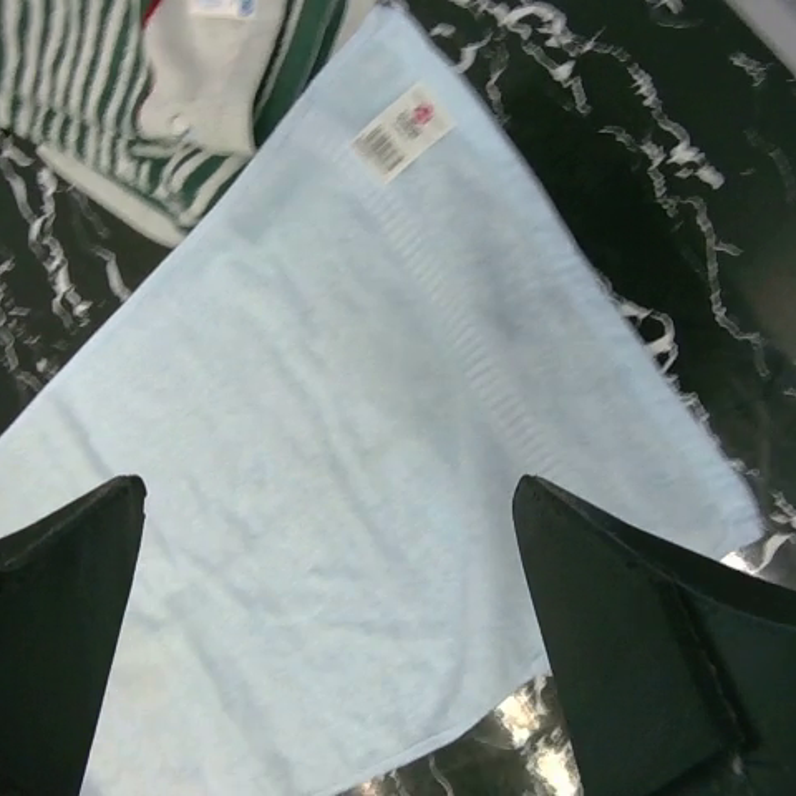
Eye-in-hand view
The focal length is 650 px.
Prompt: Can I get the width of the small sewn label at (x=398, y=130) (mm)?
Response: About 30 mm

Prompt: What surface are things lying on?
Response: Dark marble-patterned surface with white veins

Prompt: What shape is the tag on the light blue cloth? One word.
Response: Rectangular

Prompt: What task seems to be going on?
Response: The gripper seems to be handling a light blue cloth, perhaps to pick it up or fold it.

